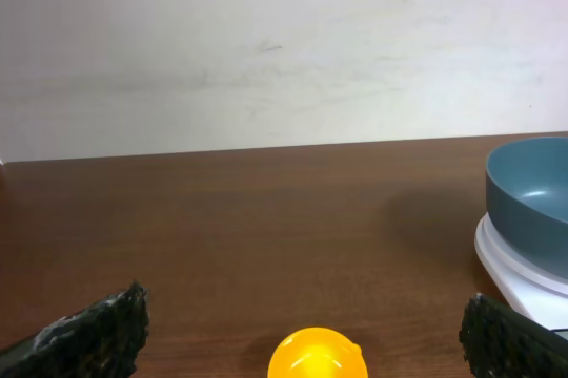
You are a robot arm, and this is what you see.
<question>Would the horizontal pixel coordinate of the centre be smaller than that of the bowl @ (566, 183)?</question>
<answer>Yes</answer>
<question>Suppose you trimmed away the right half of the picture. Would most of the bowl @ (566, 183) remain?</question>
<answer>No</answer>
